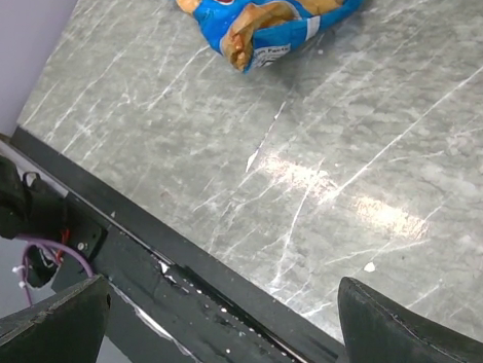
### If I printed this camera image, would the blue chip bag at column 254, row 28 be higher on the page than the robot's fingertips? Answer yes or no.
yes

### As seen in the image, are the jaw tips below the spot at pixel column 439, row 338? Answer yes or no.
no

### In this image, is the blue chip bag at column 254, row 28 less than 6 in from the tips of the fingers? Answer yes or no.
no

